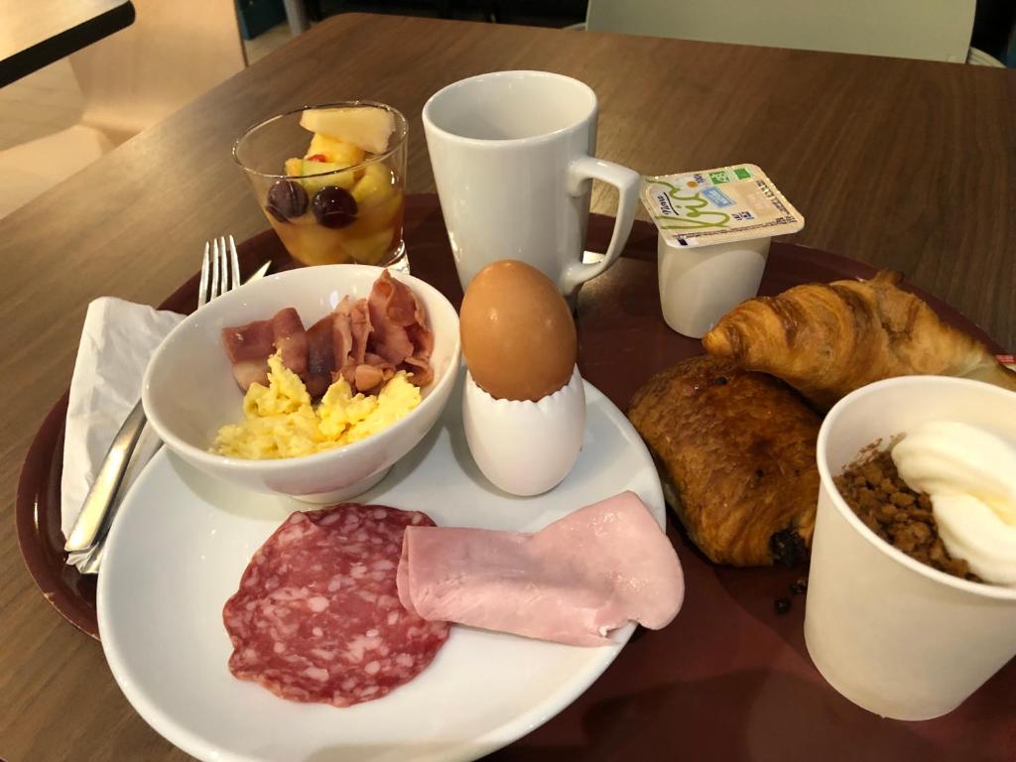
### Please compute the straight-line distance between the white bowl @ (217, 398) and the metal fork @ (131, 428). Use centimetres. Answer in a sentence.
They're about 3.8 centimetres apart.

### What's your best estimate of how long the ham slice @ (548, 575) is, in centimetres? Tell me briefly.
Around 9.8 centimetres long.

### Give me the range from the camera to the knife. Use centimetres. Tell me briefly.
38.7 centimetres from the camera.

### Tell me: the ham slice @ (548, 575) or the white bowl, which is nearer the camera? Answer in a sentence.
It's the ham slice.

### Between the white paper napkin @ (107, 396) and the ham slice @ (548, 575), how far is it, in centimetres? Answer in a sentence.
It's about 21.5 centimetres.

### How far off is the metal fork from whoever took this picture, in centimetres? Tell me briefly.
40.3 centimetres, roughly.

